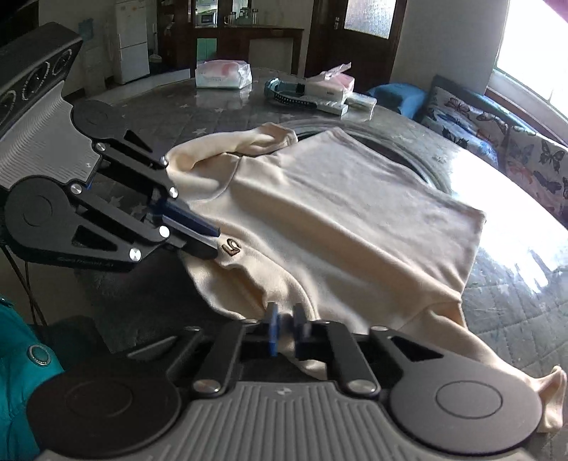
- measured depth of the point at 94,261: 111 millimeters
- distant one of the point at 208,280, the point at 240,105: The point at 240,105
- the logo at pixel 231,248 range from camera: 182 millimeters
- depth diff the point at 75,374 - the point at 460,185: -314 millimeters
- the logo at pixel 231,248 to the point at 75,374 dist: 139 millimeters
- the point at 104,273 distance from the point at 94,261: 112 millimeters
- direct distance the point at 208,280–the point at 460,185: 413 millimeters
